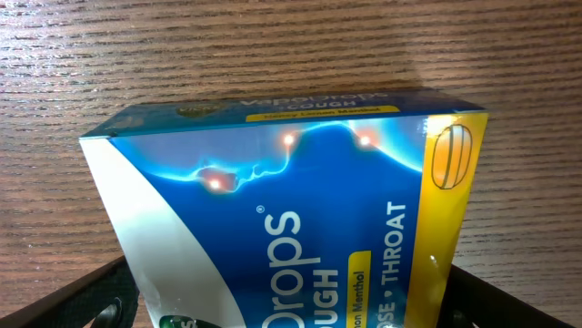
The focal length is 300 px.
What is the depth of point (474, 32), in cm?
8.0
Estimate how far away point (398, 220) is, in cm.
6.5
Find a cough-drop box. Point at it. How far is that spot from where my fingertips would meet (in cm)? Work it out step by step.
Where the fingertips would meet: pixel (287, 271), depth ≈ 9.5 cm
Cough-drop box: pixel (291, 210), depth ≈ 6.3 cm
Forward = object depth − fingertip depth = 6.3 − 9.5 = -3.2 cm
Right of the fingertips ≈ 0.1 cm
Down from the fingertips ≈ -2.5 cm
Total distance = √(forward² + right² + down²) = √((-3.2)² + 0.1² + (-2.5)²) = 4.1 cm
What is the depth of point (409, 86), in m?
0.084
